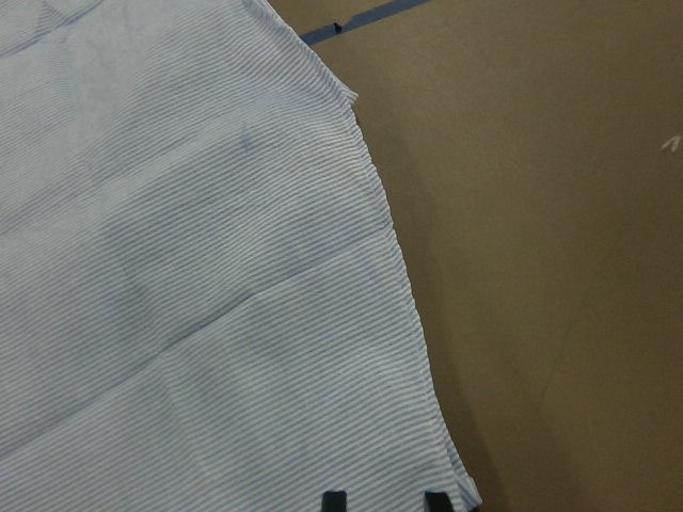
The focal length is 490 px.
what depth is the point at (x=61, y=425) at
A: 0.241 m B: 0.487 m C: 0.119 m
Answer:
A
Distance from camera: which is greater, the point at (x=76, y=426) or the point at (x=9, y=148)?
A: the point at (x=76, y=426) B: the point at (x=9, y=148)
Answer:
B
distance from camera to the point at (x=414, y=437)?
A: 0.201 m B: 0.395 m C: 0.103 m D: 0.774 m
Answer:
A
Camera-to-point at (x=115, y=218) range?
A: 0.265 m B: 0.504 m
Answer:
A
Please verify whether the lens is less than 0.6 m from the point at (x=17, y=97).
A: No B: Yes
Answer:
B
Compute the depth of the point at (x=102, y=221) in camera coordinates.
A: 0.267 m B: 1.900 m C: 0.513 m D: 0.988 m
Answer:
A
